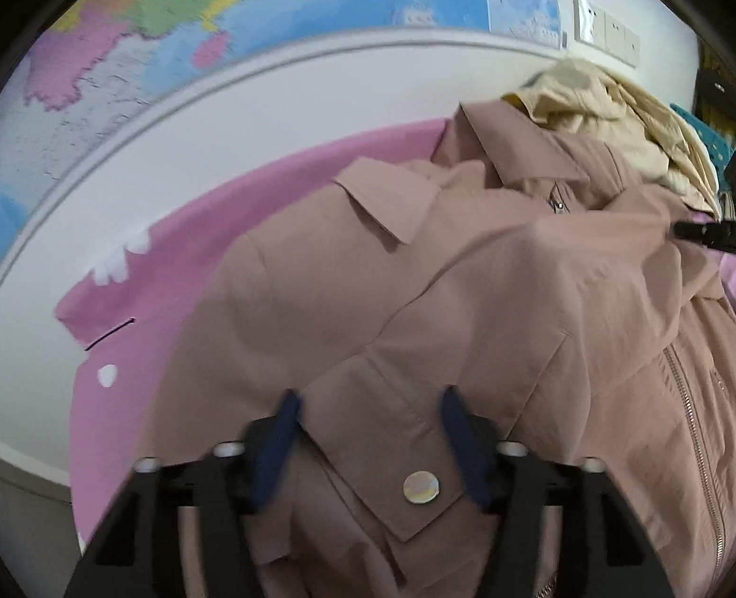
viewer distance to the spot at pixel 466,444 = 7.8 centimeters
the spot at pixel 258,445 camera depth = 7.4 centimeters
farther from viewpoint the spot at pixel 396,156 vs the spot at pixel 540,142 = The spot at pixel 396,156
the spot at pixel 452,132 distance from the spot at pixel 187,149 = 24.9 centimeters
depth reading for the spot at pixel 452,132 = 25.1 centimeters
